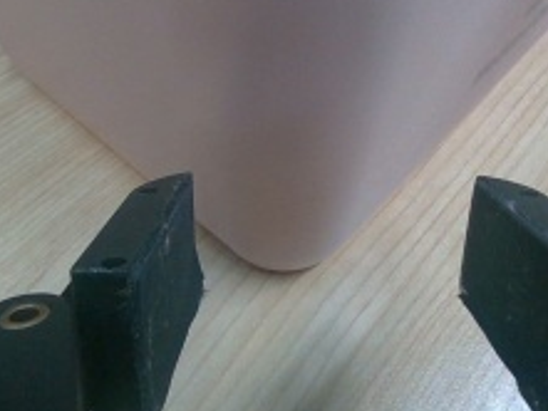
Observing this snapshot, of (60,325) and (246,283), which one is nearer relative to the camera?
(60,325)

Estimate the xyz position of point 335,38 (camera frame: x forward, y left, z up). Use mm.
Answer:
(88, -10, 28)

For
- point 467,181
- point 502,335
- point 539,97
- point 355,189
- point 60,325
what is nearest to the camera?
point 60,325

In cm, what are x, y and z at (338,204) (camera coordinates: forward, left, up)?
(13.0, -1.6, 0.0)

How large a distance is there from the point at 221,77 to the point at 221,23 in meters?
0.018

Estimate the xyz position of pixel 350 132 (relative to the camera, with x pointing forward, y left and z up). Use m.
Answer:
(0.108, -0.015, 0.015)

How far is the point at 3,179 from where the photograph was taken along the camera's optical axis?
173 mm

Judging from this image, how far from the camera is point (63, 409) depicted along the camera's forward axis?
54mm

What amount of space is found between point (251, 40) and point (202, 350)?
8.8 cm

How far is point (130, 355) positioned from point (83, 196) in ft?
0.353

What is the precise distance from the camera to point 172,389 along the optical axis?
14.0 cm

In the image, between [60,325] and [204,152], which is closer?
[60,325]

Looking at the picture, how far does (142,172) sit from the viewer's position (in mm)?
167

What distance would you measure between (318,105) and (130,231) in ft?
0.137

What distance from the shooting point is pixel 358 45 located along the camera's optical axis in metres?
0.090

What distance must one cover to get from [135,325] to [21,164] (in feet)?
0.412

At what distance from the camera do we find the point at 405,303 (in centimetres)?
15.5

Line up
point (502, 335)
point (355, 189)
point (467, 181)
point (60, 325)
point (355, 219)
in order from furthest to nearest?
point (467, 181) → point (355, 219) → point (355, 189) → point (502, 335) → point (60, 325)

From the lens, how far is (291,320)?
0.151 m

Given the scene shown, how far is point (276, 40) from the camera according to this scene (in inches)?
3.51

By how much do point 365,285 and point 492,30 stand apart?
79 mm

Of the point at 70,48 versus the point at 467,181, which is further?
the point at 467,181

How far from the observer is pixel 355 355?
146 mm
